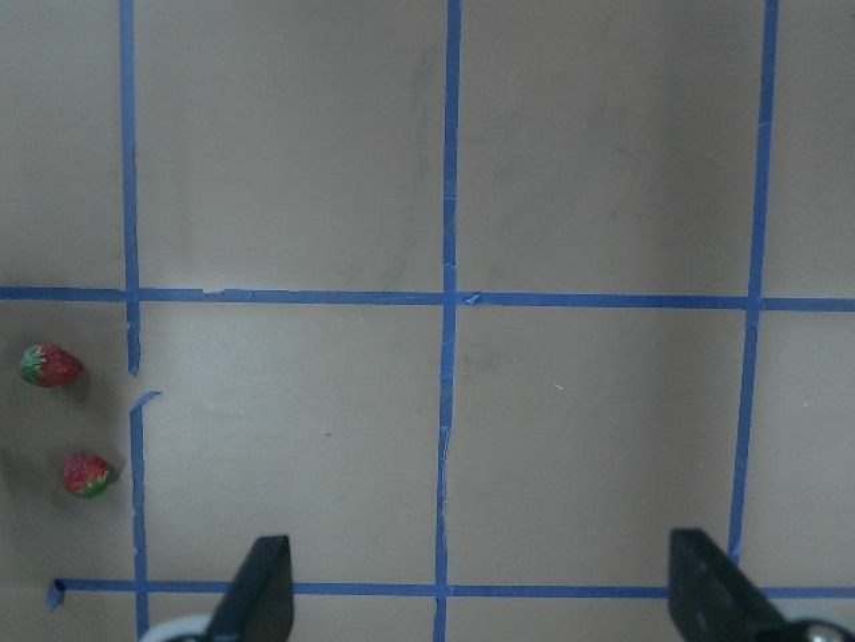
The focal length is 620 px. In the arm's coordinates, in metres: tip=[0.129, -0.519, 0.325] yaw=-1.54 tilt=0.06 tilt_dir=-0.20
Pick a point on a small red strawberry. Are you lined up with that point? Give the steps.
Small red strawberry: at (48, 367)
Spot straight below the gripper: (443, 378)
Error right in the image ≈ -0.292 m
Error up in the image ≈ 0.019 m
Image right, in the arm's axes = (cos(yaw), sin(yaw)) = (cos(-1.54), sin(-1.54)) = (0.031, -1.000)
Image up, in the arm's axes = (-sin(yaw), cos(yaw)) = (1.000, 0.031)
Move = error right * image right + error up * image up = -0.292 * (0.031, -1.000) + 0.019 * (1.000, 0.031) = (0.010, 0.293) m
Goal = tip + move = (0.129, -0.519) + (0.010, 0.293) = (0.139, -0.226) m
Length of the move = sqrt(0.010^2 + 0.293^2) = 0.293 m
Lined up (within 0.02 m)? 0.293 >= 0.02, so no
